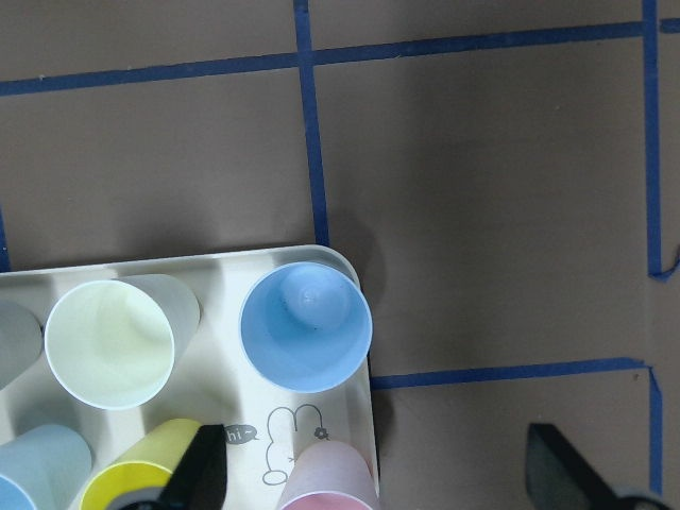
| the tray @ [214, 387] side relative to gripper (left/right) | Left |
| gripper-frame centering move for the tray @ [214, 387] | Left: 11 cm / down: 7 cm |
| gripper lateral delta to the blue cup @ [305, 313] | Left: 4 cm |
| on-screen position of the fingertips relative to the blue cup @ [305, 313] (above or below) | Below |
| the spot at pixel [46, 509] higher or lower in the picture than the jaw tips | Lower |
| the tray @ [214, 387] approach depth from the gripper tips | 21 cm |
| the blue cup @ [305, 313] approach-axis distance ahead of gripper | 21 cm |
